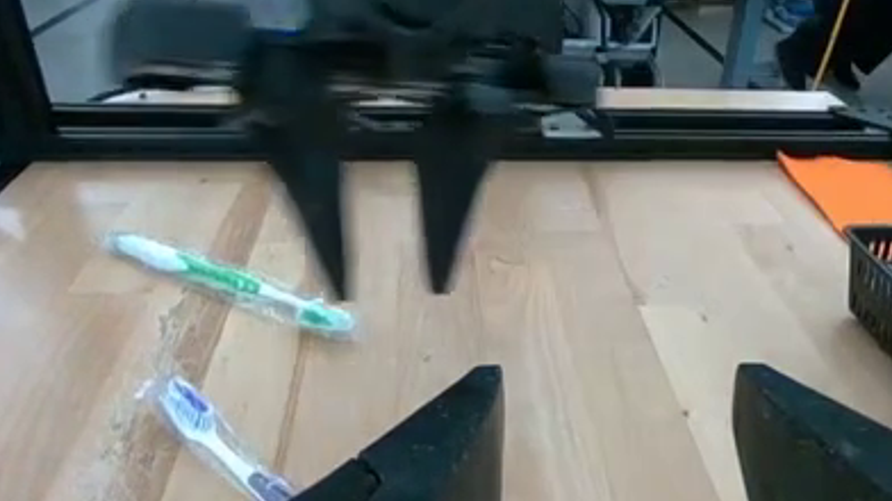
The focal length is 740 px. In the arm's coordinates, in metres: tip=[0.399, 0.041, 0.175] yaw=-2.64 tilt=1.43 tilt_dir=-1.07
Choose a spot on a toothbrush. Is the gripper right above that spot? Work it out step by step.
Toothbrush: pixel (190, 411)
Where the gripper would land: below the image
Error right in the image: about -0.173 m
Error up in the image: about 0.179 m
Image right, in the arm's axes = (cos(yaw), sin(yaw)) = (cos(-2.64), sin(-2.64)) = (-0.877, -0.481)
Image up, in the arm's axes = (-sin(yaw), cos(yaw)) = (0.481, -0.877)
Move = error right * image right + error up * image up = -0.173 * (-0.877, -0.481) + 0.179 * (0.481, -0.877) = (0.238, -0.074) m
Target = tip + move = (0.399, 0.041) + (0.238, -0.074) = (0.637, -0.033) m
Distance to move = sqrt(0.238^2 + (-0.074)^2) = 0.249 m
Lined up (within 0.02 m)? 0.249 >= 0.02, so no
